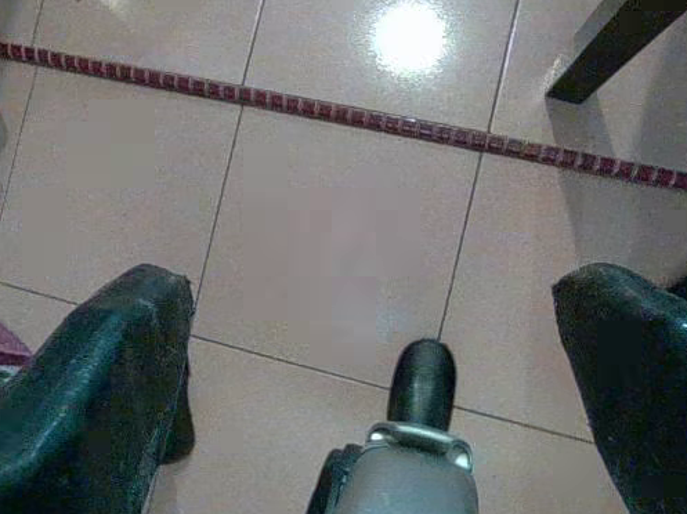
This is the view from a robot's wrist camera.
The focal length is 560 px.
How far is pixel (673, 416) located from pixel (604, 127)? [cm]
64.1 centimeters.
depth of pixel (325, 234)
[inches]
26.6 inches.
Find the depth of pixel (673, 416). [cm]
7.2 centimeters.
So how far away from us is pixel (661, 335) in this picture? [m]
0.070 meters.
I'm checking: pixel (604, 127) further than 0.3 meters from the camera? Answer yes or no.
Yes.
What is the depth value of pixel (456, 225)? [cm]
65.5 centimeters.
